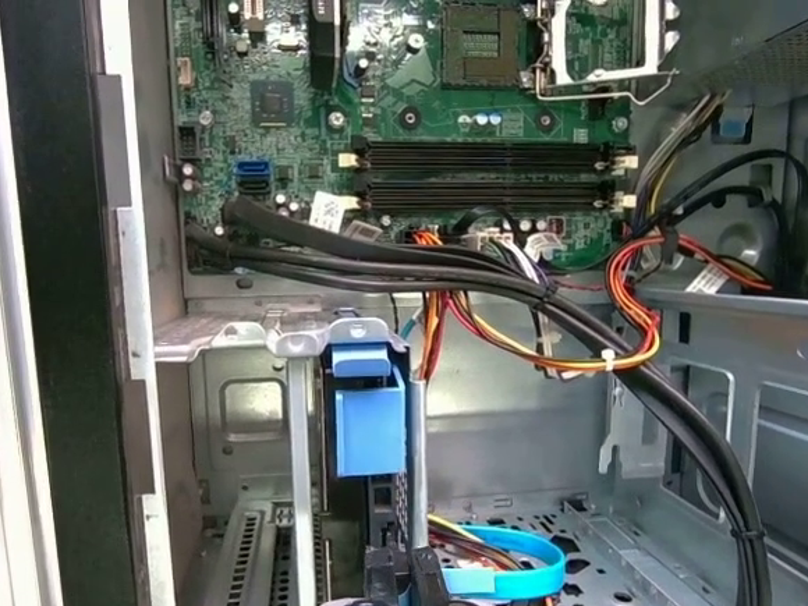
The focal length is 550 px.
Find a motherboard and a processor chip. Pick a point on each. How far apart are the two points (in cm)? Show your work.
Motherboard: at (396, 107), depth ≈ 29.0 cm
Processor chip: at (479, 41), depth ≈ 29.0 cm
Difference in the image plane ≈ 5.7 cm
Depth difference = 29.0 - 29.0 = 0.0 cm
Straight-line distance = √(difference in the image plane² + depth difference²) = √(5.7² + 0.0²) = 5.7 cm
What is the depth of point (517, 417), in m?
0.342
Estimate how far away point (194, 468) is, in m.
0.306
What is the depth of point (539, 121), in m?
0.299
